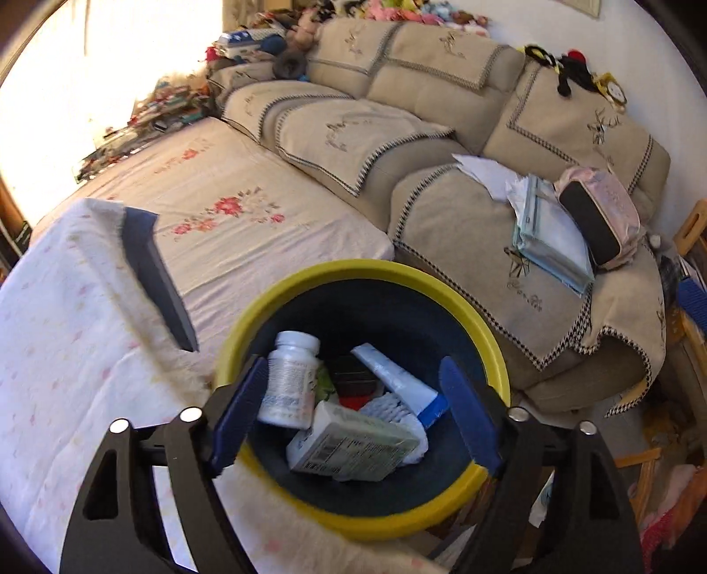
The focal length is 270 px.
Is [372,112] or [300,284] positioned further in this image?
[372,112]

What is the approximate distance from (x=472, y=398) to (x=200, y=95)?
258.8 cm

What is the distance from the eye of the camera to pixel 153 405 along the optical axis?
0.387ft

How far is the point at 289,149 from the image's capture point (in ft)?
3.502

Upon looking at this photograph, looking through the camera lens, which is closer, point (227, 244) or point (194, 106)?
point (227, 244)

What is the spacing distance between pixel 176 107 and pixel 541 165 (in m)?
2.465

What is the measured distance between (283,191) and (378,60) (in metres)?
0.987

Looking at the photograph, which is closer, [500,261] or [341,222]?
[500,261]

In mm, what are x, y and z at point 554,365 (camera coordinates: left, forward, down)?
(-582, 599, 213)

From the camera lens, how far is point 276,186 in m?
1.095

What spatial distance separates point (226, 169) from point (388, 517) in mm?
1454

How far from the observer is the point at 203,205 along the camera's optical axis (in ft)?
3.289

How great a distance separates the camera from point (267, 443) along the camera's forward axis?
20.3 centimetres

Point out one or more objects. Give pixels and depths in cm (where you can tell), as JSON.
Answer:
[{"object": "white flowered cloth", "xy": [66, 375]}, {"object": "beige sofa", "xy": [486, 243], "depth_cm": 63.6}, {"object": "white-and-blue stick packet", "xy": [397, 379], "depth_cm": 27.9}, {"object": "printed box", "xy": [353, 446], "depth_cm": 21.6}, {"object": "white pill bottle", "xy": [290, 379], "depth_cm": 21.7}]

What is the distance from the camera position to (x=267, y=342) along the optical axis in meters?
0.227

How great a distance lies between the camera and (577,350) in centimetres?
52.1

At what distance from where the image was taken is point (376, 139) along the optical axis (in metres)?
0.822

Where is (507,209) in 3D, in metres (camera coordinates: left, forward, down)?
(-0.427, 0.637, -0.224)
